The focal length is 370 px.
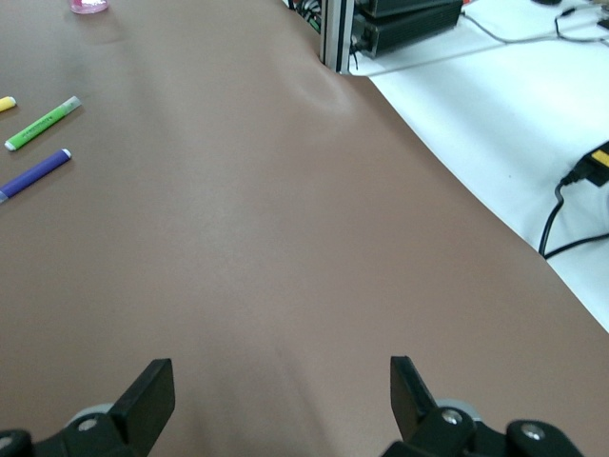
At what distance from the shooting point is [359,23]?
2.185 feet

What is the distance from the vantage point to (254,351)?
354 mm

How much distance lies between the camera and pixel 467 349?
35.4 centimetres

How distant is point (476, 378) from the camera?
13.32 inches

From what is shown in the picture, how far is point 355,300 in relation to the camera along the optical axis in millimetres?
387

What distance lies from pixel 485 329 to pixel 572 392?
86 mm

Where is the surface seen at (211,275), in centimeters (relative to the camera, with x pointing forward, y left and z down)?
(40.4, 10.4, 5.0)

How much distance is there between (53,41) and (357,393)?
842 mm

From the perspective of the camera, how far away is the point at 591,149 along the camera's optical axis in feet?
1.78

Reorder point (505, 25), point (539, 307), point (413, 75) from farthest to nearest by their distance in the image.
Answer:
point (505, 25) > point (413, 75) > point (539, 307)

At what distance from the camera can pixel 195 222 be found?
449 millimetres

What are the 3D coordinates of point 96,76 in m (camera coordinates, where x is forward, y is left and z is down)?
(0.641, 0.370, -0.270)

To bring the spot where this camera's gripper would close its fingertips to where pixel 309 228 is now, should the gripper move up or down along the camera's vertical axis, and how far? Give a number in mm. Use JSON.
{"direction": "up", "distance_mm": 61}

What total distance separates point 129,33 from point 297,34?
33.7cm

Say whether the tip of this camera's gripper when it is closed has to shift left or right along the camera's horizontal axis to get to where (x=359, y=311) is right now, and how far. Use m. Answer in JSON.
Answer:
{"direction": "right", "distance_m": 0.065}

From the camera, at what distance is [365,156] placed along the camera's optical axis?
518 millimetres

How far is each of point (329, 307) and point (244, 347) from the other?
0.09 m

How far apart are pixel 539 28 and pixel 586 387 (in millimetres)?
754

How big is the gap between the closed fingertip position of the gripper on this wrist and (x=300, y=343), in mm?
202

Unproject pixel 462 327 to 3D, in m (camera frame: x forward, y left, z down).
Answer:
(0.368, -0.157, 0.097)

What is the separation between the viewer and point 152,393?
128mm

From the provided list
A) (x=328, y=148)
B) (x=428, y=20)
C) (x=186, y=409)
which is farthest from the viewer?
(x=428, y=20)

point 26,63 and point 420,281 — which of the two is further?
point 26,63

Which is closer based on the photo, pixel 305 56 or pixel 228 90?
pixel 228 90

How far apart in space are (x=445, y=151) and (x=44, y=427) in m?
0.56

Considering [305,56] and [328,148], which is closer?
[328,148]

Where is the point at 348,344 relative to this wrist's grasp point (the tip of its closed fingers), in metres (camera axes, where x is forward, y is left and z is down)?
(0.195, -0.052, 0.051)
